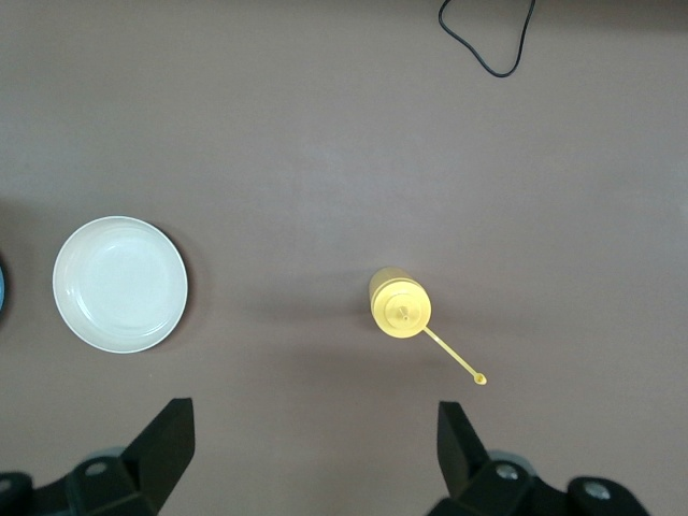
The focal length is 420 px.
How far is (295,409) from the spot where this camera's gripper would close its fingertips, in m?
0.490

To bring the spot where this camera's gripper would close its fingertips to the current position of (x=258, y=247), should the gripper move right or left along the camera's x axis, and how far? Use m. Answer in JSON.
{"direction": "left", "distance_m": 0.117}

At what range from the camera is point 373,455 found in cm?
62.2

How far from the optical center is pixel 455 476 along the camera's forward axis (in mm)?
124

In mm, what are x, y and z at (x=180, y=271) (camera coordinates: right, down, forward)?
(-239, 17, 596)

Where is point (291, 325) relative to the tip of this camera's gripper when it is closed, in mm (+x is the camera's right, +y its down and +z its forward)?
(-70, 36, 449)

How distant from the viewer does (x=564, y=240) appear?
0.592 m

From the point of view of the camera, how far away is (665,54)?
57.0 centimetres

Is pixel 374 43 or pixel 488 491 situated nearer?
pixel 488 491

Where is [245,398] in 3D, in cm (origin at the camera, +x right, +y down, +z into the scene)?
(-15.2, 20.8, 62.3)

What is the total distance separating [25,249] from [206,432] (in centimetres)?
38.8

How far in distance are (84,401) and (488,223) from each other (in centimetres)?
66.4

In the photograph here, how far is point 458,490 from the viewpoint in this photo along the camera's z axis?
11.7cm

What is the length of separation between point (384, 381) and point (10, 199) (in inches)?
24.39

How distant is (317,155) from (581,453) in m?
0.585

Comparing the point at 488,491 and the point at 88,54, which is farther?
the point at 88,54

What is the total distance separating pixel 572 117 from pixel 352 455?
1.918 feet

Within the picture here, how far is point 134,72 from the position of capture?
1.958ft

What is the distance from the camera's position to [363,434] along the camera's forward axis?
620 mm

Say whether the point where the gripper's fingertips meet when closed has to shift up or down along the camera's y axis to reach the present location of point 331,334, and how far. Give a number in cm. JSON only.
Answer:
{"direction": "down", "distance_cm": 5.0}

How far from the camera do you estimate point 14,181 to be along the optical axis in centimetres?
61.3

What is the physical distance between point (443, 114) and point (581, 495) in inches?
22.12

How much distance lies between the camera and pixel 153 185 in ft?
1.990

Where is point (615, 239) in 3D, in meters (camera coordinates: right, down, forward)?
(0.384, -0.030, 0.589)
